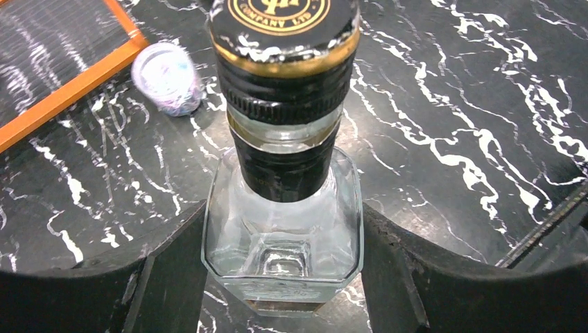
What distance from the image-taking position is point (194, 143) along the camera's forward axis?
1.098 feet

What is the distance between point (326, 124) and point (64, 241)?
36.2cm

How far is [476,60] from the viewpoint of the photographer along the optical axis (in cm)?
34.3

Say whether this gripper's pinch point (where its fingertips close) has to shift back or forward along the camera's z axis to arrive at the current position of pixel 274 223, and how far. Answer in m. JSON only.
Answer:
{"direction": "back", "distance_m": 0.040}

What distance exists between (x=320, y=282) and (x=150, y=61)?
280 millimetres

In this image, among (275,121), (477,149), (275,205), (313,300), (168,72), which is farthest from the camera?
(477,149)

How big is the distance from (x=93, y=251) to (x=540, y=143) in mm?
493

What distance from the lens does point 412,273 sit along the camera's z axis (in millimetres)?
71

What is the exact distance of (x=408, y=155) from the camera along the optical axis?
0.323 m

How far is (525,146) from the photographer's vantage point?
1.051 ft

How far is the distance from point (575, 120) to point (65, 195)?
1.857ft

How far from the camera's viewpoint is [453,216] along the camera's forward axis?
0.309 meters

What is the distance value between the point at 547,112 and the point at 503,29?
4.32 inches

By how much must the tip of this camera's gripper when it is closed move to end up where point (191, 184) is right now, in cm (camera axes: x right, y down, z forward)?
(-10.3, -0.1, 17.6)

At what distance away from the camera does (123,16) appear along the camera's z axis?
324 mm

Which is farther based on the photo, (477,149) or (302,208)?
(477,149)

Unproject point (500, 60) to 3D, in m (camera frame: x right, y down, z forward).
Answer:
(0.245, -0.125, 0.341)

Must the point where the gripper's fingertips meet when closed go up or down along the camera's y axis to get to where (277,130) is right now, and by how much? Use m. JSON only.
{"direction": "up", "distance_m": 0.026}

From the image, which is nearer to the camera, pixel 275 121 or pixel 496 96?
pixel 275 121

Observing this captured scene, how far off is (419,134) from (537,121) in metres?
0.132

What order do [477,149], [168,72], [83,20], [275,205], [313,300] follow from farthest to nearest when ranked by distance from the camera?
[83,20], [477,149], [168,72], [313,300], [275,205]

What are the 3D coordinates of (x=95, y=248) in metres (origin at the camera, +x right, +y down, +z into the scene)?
(-0.205, 0.084, 0.315)

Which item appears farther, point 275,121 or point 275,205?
point 275,205

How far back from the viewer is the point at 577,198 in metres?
0.307

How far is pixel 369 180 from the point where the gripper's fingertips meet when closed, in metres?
0.192

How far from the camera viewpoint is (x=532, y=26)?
34.8 centimetres

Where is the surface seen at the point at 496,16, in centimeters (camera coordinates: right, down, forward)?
(24.9, -18.3, 35.3)
